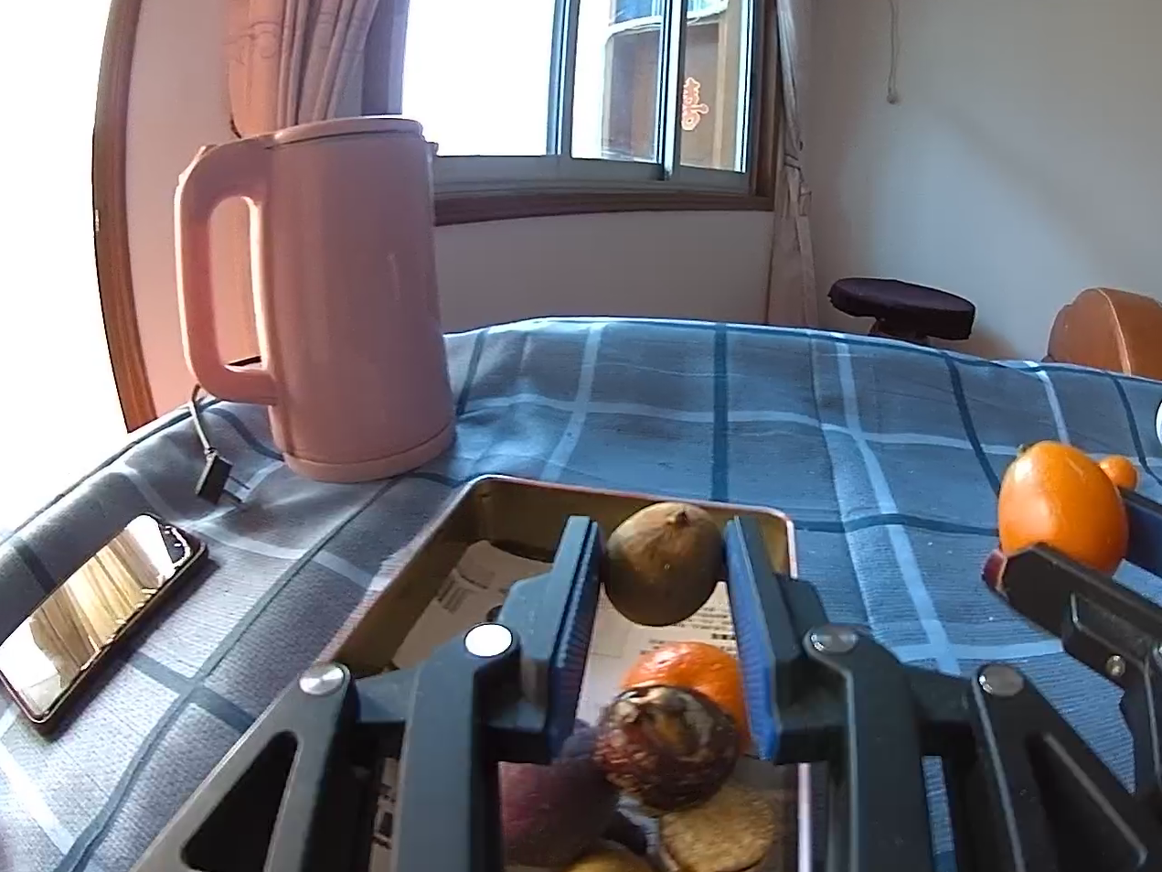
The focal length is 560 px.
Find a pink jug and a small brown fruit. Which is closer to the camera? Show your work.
Pink jug: pixel (349, 374), depth ≈ 31.0 cm
Small brown fruit: pixel (665, 556), depth ≈ 11.1 cm
Depths: 11.1 < 31.0
Closer: small brown fruit
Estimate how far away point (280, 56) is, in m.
0.624
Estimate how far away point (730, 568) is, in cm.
10.6
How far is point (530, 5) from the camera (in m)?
1.198
